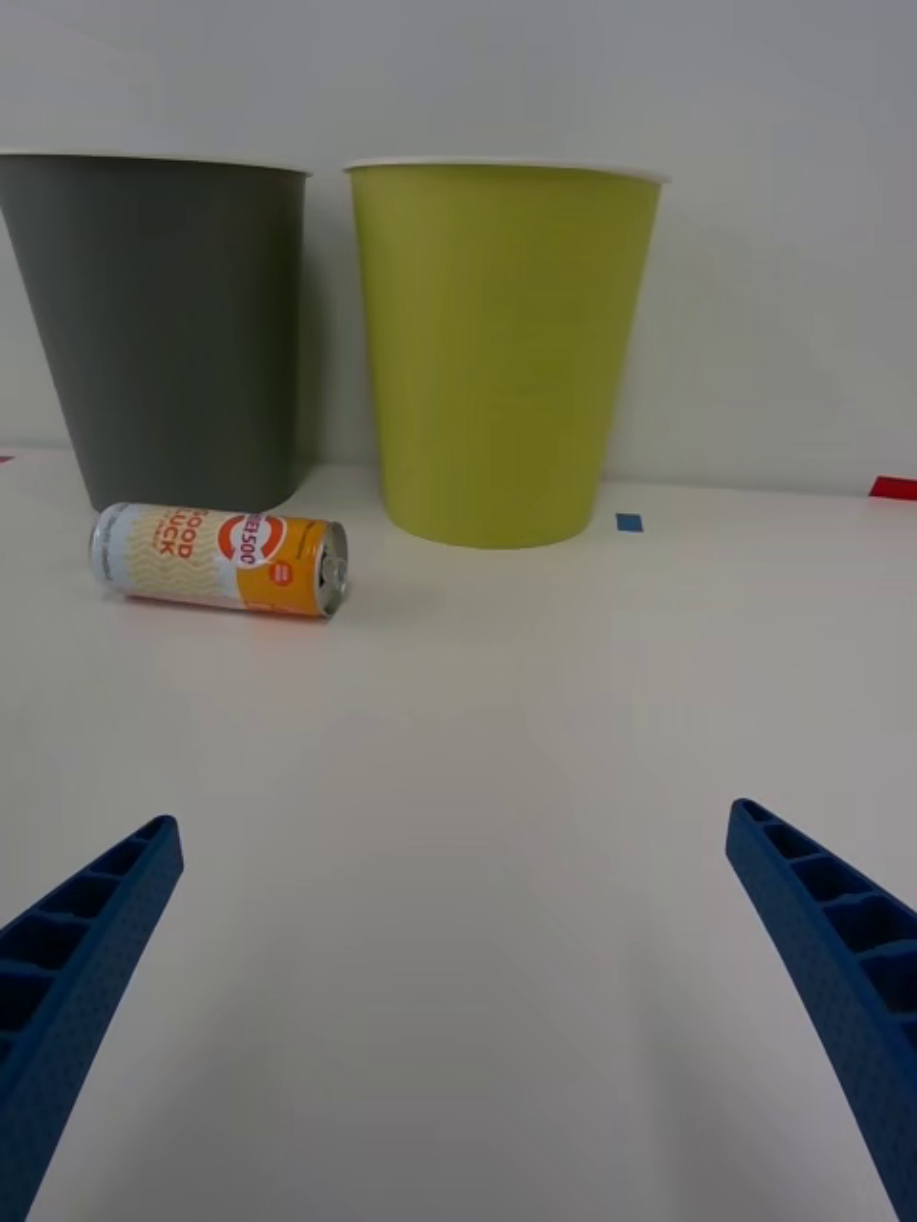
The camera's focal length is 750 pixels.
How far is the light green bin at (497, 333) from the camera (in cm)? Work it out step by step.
Real size: about 22.8 cm
Edges: (487, 547), (506, 164)
Size in the image = sqrt((506 - 487)^2 + (547 - 164)^2) = 383 px
Distance from the camera = focal length * real size / size in the image = 750 * 22.8 / 383 = 44.6 cm
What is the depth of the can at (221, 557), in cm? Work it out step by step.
Real size: about 14.0 cm
Edges: (89, 545), (346, 570)
Size in the image = sqrt((346 - 89)^2 + (570 - 545)^2) = 258 px
Distance from the camera = focal length * real size / size in the image = 750 * 14.0 / 258 = 40.7 cm
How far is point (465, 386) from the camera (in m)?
0.464
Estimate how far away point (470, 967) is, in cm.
22.5
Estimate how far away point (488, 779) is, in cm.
30.1
